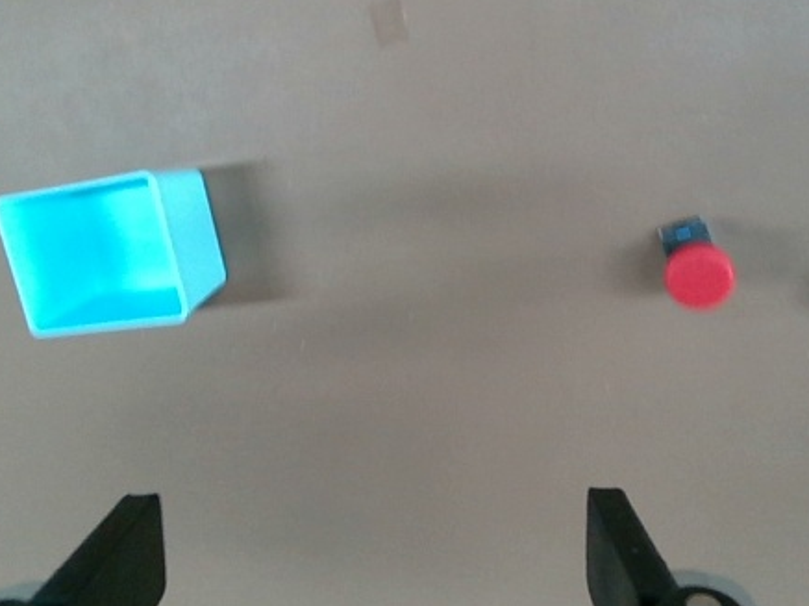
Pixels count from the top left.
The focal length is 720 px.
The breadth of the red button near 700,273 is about 3.7 cm.
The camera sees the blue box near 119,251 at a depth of 59.5 cm.
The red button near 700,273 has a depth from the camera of 40.3 cm.
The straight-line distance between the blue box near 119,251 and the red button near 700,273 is 45.2 cm.
